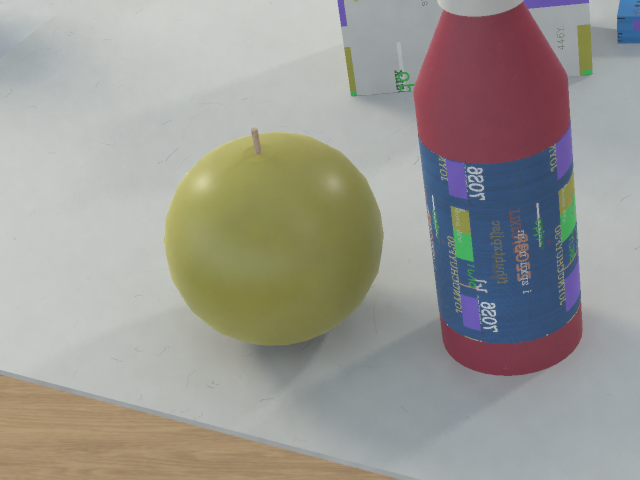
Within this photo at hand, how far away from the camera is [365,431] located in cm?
60.2

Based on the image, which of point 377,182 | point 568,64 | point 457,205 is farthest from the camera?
point 568,64

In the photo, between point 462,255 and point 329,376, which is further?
point 329,376

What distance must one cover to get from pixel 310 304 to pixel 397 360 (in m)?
0.04

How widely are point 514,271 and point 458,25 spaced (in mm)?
92

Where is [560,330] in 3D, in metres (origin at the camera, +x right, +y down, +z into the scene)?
(0.088, 0.033, 0.612)

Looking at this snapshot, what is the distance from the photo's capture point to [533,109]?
1.830 ft

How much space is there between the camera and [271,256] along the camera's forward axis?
0.60 m

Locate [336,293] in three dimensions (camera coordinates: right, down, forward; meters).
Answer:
(0.006, 0.020, 0.615)

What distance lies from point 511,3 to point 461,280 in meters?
0.11

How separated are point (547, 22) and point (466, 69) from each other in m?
0.23

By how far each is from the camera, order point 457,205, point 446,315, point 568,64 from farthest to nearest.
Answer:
point 568,64 → point 446,315 → point 457,205

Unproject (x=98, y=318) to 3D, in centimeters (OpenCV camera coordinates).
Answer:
(-9.0, 3.2, 68.1)

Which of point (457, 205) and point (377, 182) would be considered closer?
point (457, 205)

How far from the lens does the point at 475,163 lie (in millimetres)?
566

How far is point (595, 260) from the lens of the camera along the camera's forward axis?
668 mm

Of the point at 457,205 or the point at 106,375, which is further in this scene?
the point at 106,375

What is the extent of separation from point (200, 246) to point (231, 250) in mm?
13

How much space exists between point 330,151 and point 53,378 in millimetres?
140

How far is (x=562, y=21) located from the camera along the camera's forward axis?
2.539 feet

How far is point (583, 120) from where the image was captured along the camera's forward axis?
75.7 centimetres

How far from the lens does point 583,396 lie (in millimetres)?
602

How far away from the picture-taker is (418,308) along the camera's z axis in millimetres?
658
